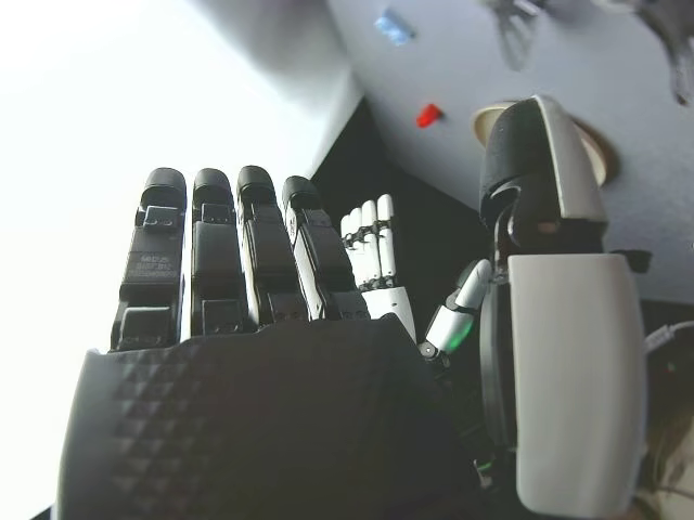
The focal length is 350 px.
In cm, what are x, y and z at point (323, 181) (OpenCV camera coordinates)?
(-4.5, -17.3, 61.2)

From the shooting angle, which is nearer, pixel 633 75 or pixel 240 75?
pixel 633 75

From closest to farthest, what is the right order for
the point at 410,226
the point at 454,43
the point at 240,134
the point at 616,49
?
the point at 616,49 → the point at 454,43 → the point at 240,134 → the point at 410,226

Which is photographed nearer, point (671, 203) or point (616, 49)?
point (616, 49)

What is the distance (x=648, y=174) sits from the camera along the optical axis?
0.990ft

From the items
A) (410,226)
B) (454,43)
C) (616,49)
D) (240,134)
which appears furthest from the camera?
(410,226)

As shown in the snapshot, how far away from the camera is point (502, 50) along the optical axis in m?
0.272

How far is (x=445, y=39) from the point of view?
0.295 meters

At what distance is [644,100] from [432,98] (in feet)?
0.728

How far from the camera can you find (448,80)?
0.352m

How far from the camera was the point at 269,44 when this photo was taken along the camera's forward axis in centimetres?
36.2

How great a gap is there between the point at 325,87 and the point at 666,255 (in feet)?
1.578

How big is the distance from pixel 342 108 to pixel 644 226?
0.418 metres

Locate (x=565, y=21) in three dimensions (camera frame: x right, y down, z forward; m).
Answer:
(0.142, -0.169, 0.214)

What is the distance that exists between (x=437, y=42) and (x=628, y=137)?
0.183 metres

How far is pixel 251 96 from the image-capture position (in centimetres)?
39.3

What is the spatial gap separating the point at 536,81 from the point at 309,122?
0.980 feet

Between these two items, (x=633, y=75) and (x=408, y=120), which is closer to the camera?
(x=633, y=75)

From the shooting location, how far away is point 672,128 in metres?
0.239

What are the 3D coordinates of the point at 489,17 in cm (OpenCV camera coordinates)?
(10.5, -19.5, 24.8)

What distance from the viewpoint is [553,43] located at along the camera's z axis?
23.6cm

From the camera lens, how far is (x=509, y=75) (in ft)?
0.963

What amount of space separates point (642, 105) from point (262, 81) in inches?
14.23
